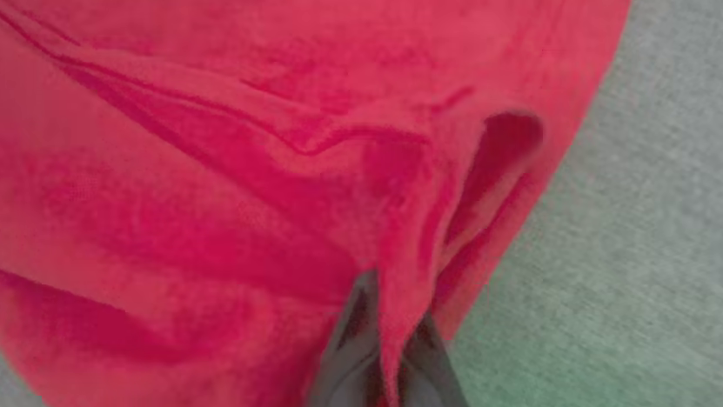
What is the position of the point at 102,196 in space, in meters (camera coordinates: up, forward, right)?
(0.002, 0.108, -0.065)

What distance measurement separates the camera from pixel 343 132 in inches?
4.22

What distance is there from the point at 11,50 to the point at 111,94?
0.033m

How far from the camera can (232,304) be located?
10.0cm

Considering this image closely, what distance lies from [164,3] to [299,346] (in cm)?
10.6

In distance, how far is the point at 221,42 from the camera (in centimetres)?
12.2

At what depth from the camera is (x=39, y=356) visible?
0.101m

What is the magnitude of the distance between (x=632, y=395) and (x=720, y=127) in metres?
0.080

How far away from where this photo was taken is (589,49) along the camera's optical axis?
4.53 inches

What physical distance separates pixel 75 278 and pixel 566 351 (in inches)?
4.70

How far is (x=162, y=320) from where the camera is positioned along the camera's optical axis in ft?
0.328

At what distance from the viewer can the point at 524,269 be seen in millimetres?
105

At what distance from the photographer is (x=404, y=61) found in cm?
11.7

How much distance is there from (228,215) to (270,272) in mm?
17

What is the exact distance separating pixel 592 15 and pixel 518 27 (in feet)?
0.070

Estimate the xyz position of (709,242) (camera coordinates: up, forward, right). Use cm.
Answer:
(-1.0, 10.6, 9.0)

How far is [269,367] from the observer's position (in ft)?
0.312

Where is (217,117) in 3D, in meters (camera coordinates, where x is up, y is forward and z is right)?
(0.022, 0.113, -0.038)
